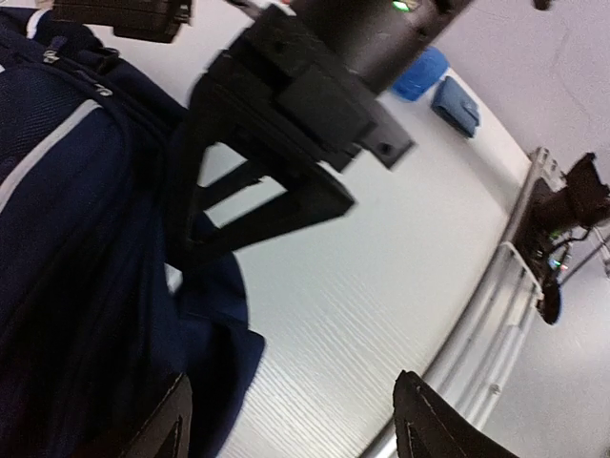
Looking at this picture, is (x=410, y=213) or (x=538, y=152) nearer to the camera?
(x=410, y=213)

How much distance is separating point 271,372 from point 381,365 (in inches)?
3.83

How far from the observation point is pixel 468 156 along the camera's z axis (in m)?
0.413

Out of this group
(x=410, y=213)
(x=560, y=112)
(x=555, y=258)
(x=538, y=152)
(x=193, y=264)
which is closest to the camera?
(x=193, y=264)

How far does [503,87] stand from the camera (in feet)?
1.597

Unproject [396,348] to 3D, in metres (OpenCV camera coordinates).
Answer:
(0.088, 0.112, 0.265)

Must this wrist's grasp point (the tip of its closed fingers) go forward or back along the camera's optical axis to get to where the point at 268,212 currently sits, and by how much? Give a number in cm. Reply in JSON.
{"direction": "forward", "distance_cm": 3.0}

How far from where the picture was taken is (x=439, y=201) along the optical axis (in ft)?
1.160

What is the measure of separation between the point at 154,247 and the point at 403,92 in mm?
382

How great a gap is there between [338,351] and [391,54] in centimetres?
21.9

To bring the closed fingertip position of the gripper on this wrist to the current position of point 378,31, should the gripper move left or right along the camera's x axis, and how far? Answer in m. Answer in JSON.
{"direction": "right", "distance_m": 0.029}

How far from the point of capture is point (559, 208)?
0.351 metres

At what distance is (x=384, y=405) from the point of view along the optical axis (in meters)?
0.241

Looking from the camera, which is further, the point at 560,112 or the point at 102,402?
the point at 560,112

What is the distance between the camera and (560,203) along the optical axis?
1.145 ft

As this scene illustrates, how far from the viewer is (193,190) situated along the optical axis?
11.5cm

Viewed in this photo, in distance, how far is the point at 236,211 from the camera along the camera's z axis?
26.6 centimetres

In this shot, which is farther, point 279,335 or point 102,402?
point 279,335

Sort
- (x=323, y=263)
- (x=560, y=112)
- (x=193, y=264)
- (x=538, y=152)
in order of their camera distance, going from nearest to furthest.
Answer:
(x=193, y=264), (x=323, y=263), (x=560, y=112), (x=538, y=152)

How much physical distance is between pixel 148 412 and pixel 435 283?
0.299 meters

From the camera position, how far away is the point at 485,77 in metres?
0.502

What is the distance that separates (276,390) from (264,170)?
0.180 meters

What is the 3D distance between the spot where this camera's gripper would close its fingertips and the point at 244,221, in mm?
65

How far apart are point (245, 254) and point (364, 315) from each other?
0.374 ft

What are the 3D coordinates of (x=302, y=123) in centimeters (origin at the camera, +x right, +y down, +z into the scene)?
(0.2, -3.2, 10.3)

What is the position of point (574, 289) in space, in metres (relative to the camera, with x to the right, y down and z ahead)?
(0.451, 0.108, 0.386)

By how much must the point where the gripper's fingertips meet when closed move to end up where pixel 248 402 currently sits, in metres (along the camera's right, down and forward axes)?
(-0.036, 0.079, 0.117)
